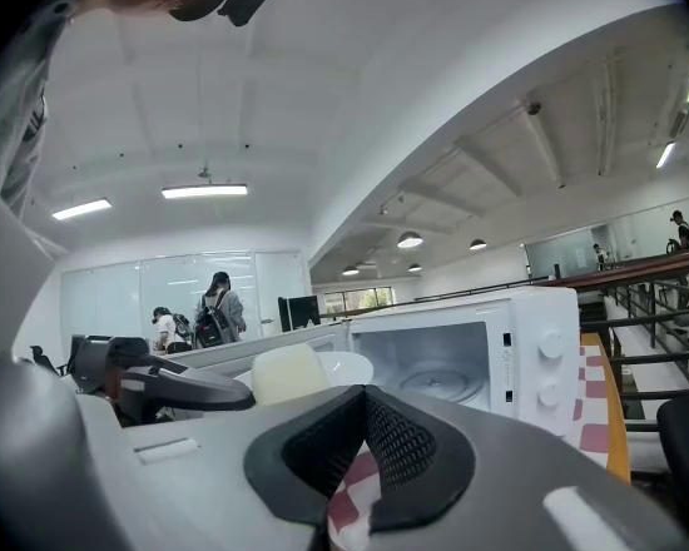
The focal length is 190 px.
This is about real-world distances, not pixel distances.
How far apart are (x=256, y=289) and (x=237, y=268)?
1.771 feet

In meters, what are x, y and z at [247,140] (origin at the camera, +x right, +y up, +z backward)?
(-1.557, 2.113, -2.536)

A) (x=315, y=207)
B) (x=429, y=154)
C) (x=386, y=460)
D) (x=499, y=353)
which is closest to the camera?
(x=386, y=460)

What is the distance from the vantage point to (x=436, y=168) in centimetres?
325.7

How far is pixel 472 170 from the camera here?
10.604 feet

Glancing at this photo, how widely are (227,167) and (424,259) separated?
5438 millimetres

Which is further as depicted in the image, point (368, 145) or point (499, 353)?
point (368, 145)

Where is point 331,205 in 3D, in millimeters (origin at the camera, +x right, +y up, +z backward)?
(-212, 1067, -2847)

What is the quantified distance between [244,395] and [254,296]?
12.096 feet

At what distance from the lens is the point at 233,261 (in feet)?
11.12

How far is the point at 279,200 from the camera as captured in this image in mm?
3791

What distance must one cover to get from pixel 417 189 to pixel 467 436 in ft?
14.42

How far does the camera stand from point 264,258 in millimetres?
3599

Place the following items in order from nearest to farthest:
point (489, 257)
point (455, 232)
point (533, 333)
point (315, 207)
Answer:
1. point (533, 333)
2. point (315, 207)
3. point (489, 257)
4. point (455, 232)

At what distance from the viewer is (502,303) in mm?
237

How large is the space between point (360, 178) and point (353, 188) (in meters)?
0.17

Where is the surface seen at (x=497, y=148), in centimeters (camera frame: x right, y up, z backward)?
(278.9, 247.7, -254.0)

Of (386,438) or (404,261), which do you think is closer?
(386,438)

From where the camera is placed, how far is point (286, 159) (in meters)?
3.03

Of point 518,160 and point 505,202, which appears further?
point 505,202

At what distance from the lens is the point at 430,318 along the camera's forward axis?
0.31 meters

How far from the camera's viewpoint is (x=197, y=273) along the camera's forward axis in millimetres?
3094

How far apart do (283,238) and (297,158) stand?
1.53m
